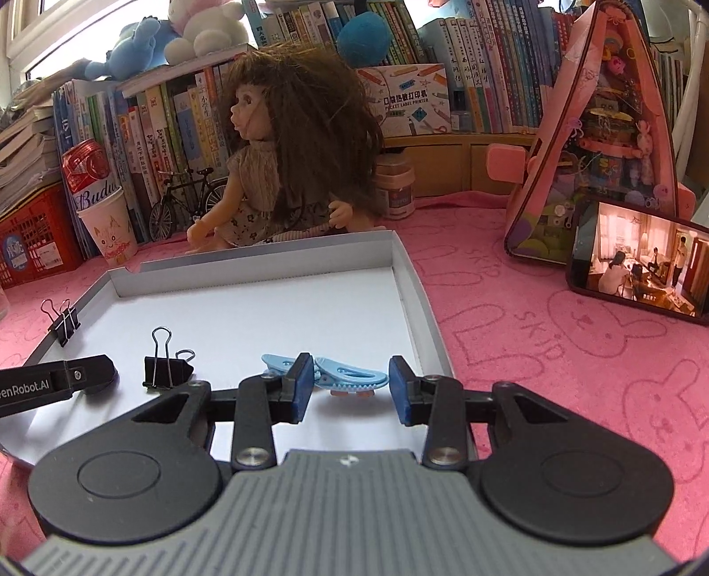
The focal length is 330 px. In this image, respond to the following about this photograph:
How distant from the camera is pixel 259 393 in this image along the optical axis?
0.085 meters

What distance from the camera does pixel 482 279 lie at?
26.2 centimetres

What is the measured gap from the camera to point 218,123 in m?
0.399

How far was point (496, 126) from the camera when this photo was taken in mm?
399

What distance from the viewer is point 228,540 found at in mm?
34

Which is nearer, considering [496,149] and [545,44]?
[496,149]

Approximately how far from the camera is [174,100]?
382 mm

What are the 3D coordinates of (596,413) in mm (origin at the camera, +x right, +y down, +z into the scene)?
(137, 73, 136)

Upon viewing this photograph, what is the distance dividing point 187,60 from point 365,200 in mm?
350

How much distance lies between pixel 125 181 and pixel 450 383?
1.736ft

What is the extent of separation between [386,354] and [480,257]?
0.495 feet

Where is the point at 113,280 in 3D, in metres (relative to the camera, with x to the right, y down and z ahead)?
(-0.256, -0.002, 0.291)

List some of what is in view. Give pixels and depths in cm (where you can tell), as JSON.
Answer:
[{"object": "light blue hair clip", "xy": [355, 373], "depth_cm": 16.4}, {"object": "phone", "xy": [642, 261]}, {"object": "pink toy house", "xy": [607, 133], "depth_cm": 19.3}]

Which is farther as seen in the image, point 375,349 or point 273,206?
point 273,206

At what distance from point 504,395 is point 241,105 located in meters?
0.344

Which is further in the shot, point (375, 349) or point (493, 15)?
point (493, 15)

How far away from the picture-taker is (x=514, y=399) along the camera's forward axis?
0.079 m

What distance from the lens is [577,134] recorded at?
0.202m
